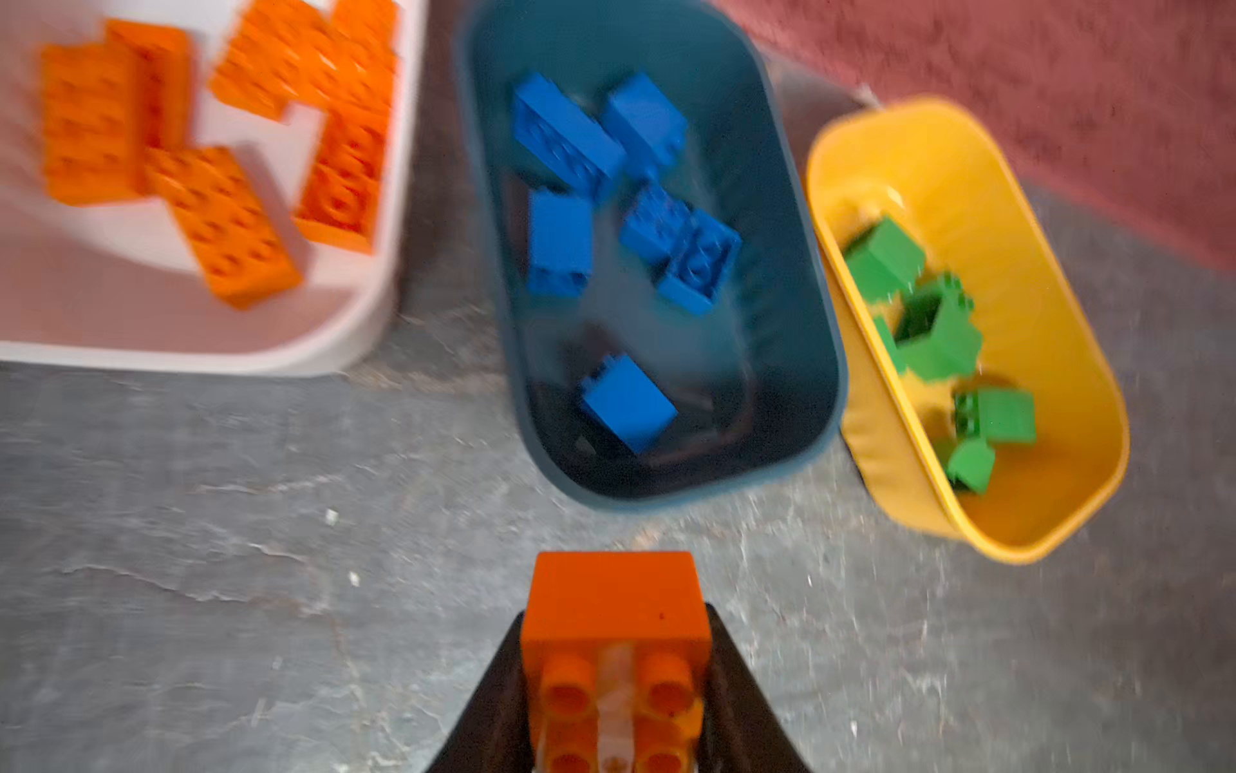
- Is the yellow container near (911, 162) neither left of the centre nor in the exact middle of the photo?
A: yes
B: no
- A
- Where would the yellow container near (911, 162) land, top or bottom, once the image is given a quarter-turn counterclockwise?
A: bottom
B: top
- B
